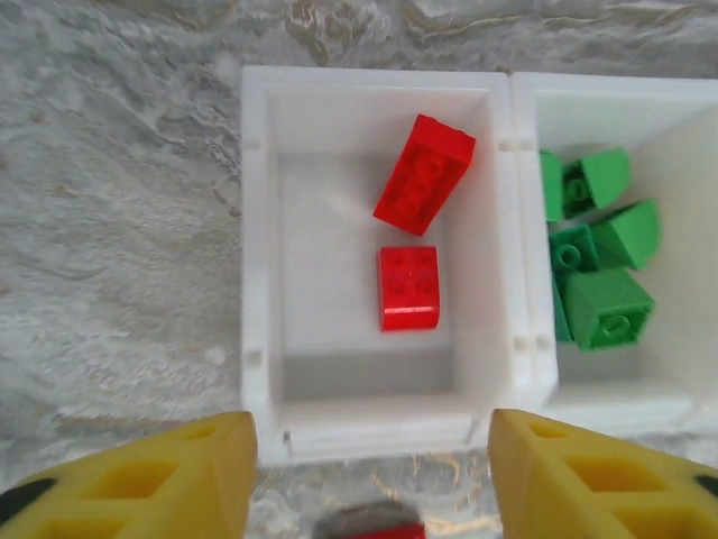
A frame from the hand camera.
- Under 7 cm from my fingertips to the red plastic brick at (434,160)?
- No.
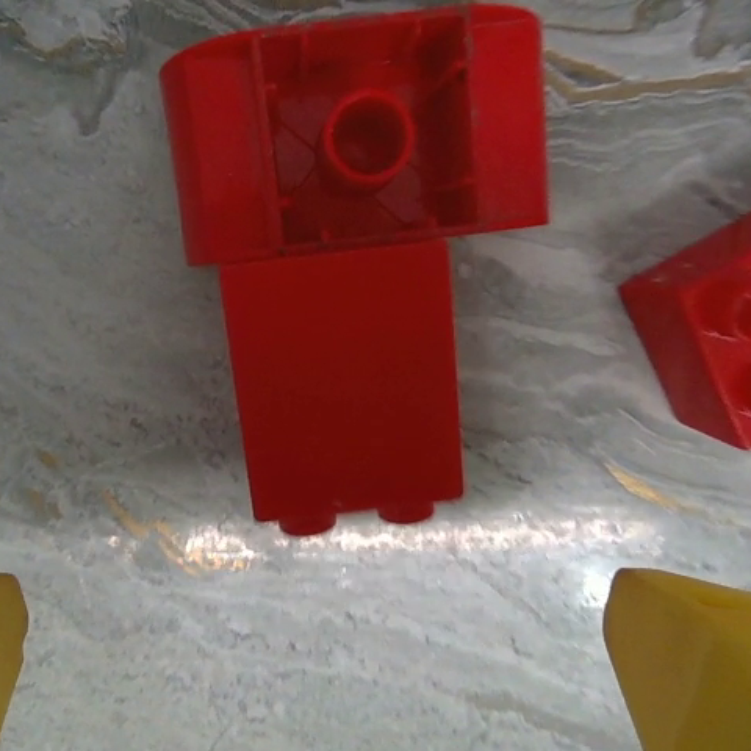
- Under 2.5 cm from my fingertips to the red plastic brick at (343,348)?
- No.
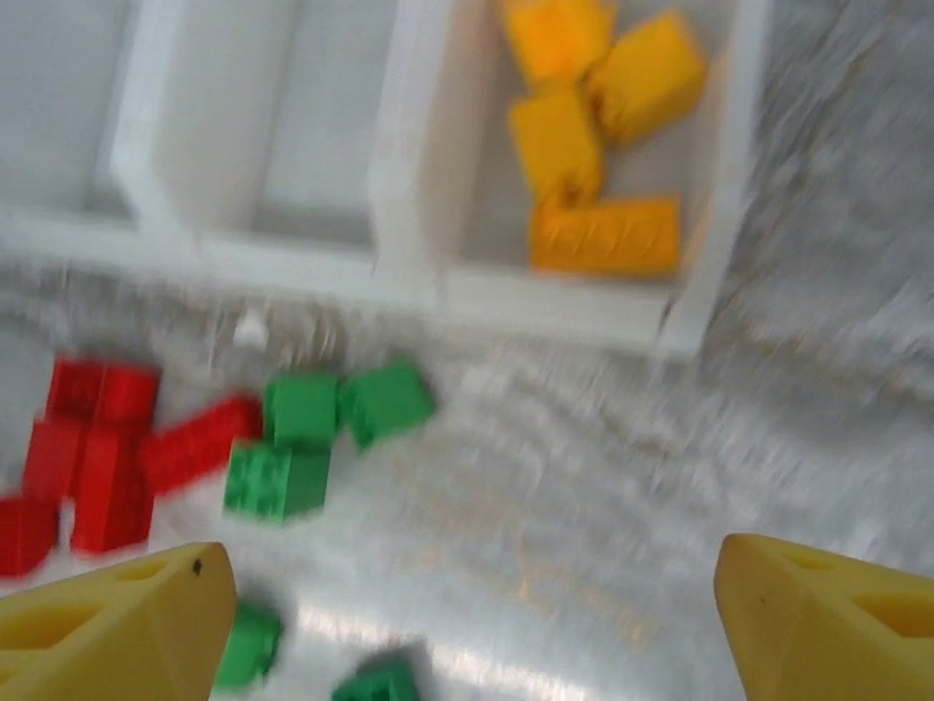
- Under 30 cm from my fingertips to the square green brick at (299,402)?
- Yes.
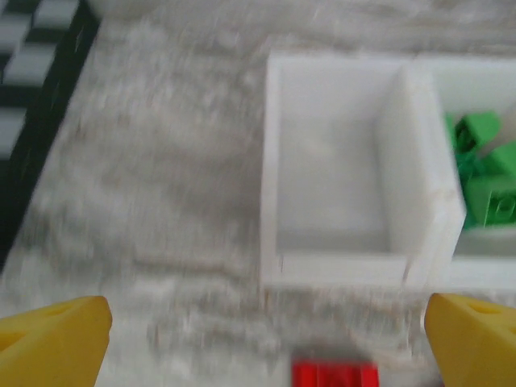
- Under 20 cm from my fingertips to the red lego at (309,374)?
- Yes.
